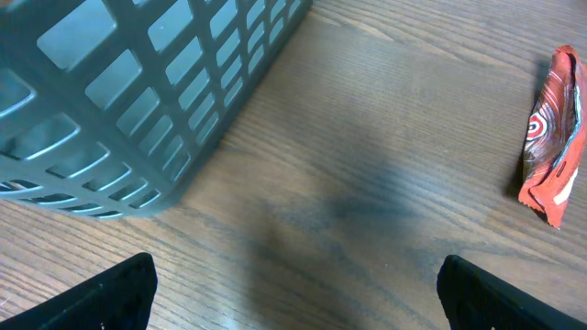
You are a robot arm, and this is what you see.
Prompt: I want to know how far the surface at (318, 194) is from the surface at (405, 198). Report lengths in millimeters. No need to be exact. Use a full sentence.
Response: The surface at (318, 194) and the surface at (405, 198) are 71mm apart.

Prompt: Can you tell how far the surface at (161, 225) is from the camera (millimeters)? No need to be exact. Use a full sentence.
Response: The range from the camera to the surface at (161, 225) is 226mm.

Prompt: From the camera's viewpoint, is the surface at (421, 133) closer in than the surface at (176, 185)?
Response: No.

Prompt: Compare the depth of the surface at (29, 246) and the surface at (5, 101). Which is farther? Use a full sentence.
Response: Ranking the surface at (29, 246) and the surface at (5, 101) by depth, the farther comes out as the surface at (29, 246).

